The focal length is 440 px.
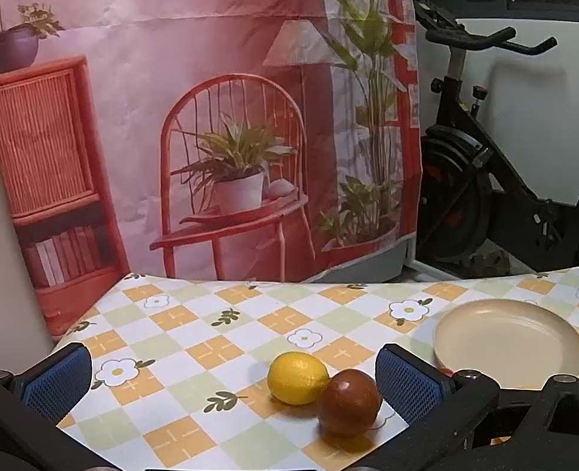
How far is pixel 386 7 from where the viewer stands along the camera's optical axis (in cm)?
123.5

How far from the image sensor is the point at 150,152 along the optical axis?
2.998ft

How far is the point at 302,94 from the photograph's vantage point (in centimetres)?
112.8

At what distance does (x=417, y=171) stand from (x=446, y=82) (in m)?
0.332

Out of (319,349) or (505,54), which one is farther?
(505,54)

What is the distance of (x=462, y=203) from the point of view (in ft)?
4.912

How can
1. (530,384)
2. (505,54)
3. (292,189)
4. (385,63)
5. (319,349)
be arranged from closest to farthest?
(530,384) → (319,349) → (292,189) → (385,63) → (505,54)

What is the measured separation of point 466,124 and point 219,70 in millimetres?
890

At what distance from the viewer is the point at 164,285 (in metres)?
0.723

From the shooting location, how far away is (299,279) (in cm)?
128.7

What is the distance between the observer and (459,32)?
1.243 meters

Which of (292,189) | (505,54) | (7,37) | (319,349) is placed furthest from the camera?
(505,54)

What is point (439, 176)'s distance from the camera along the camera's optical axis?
1533 millimetres

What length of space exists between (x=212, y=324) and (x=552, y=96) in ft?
4.754

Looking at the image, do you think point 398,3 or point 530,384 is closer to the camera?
point 530,384

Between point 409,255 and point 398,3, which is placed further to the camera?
point 409,255

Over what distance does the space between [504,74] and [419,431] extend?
1754mm

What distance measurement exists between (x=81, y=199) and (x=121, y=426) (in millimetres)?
568

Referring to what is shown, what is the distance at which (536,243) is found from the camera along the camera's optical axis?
4.323 ft

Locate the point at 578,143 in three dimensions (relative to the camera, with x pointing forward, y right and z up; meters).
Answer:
(1.313, 1.040, 0.325)

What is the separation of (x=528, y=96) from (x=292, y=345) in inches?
56.10

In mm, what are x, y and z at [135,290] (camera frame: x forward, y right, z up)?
(703, -255, -92)

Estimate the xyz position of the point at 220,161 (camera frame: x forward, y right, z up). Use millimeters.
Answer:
(1029, -161, 175)
